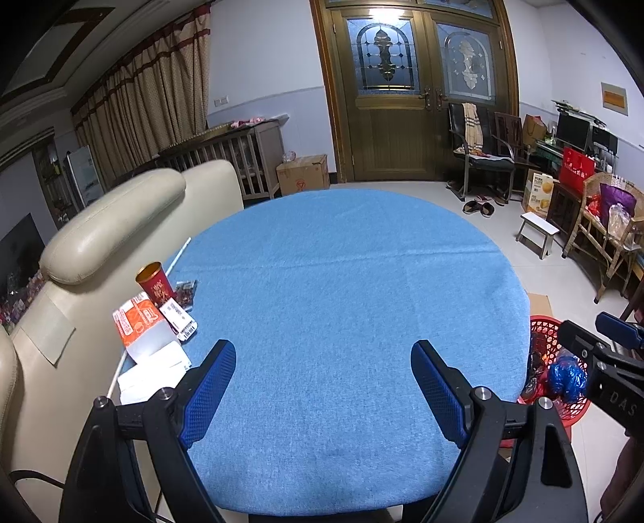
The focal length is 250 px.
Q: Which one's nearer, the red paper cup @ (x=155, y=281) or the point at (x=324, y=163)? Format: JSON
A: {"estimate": "red paper cup @ (x=155, y=281)"}
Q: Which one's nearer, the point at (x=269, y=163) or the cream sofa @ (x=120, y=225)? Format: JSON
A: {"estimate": "cream sofa @ (x=120, y=225)"}
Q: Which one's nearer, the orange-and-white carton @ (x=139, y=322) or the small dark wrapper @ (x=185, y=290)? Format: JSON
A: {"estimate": "orange-and-white carton"}
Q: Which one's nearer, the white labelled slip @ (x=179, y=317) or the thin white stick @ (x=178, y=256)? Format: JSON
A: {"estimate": "white labelled slip"}
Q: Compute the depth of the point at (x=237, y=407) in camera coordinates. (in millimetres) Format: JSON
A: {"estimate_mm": 263}
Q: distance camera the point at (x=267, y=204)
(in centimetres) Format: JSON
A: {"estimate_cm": 76.4}
